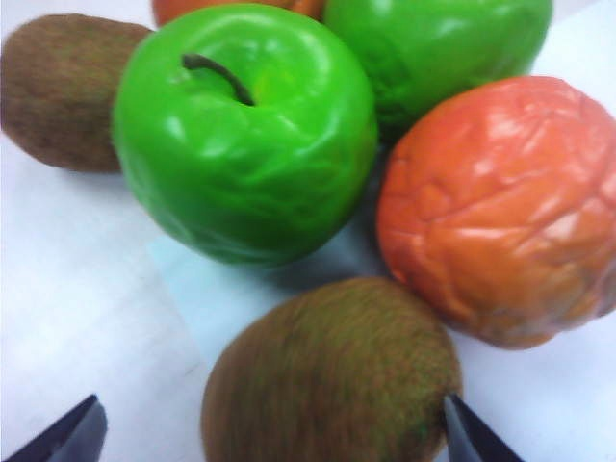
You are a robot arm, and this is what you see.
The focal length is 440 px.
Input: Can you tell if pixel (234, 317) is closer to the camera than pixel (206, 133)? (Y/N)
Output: N
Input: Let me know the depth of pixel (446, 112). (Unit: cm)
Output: Maybe 12.5 centimeters.
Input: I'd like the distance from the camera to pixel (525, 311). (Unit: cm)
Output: Its depth is about 10.4 centimeters.
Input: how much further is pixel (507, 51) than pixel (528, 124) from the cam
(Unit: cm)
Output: Close to 3.1 centimeters.
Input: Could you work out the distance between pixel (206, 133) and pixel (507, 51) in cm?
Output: Somewhere around 9.8 centimeters.
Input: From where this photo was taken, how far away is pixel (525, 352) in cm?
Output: About 15.1 centimeters from the camera.
